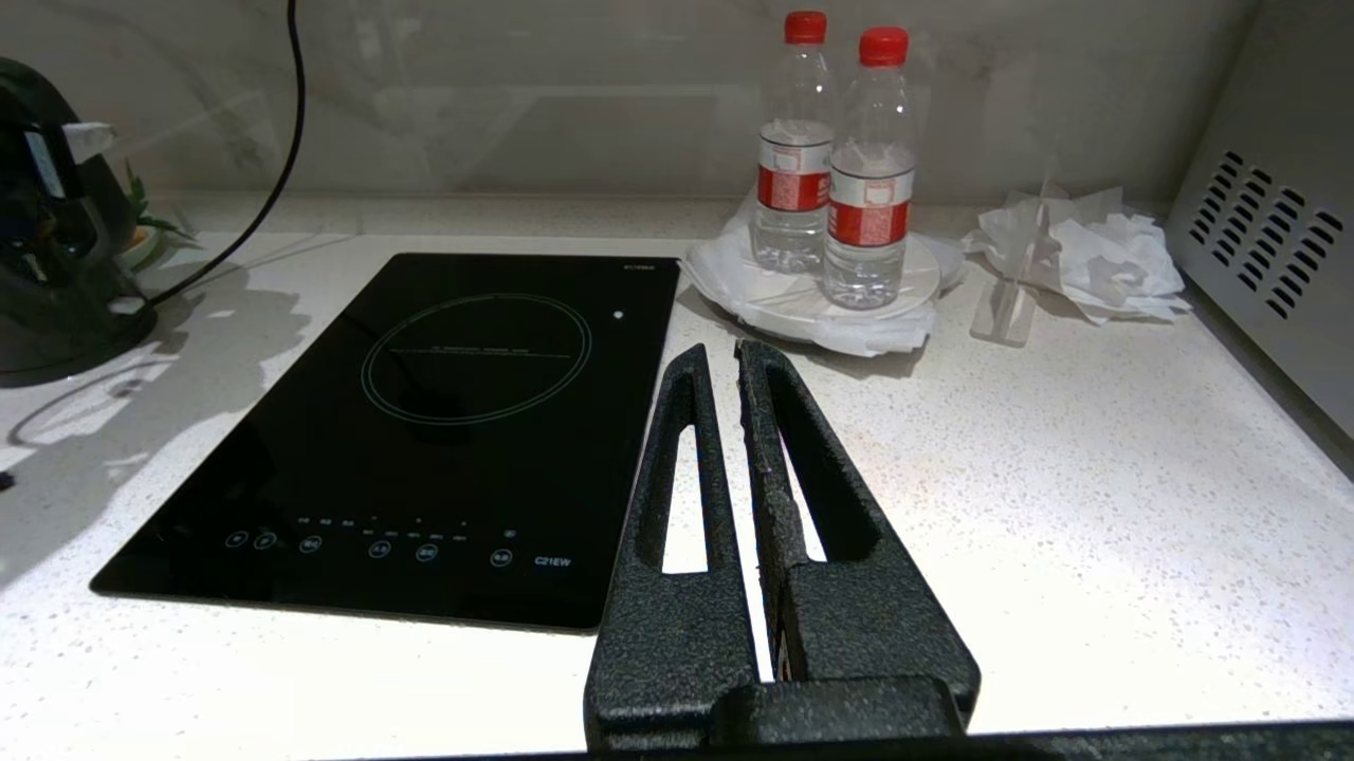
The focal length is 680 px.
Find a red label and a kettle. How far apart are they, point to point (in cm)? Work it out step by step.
Red label: pixel (858, 225), depth ≈ 50.2 cm
Kettle: pixel (77, 313), depth ≈ 54.1 cm
Difference in the image plane ≈ 61.7 cm
Depth difference = 54.1 - 50.2 = 3.9 cm
Distance = √(difference in the image plane² + depth difference²) = √(61.7² + 3.9²) = 61.8 cm
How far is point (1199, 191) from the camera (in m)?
0.576
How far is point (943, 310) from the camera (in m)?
0.592
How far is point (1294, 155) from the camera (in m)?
0.486
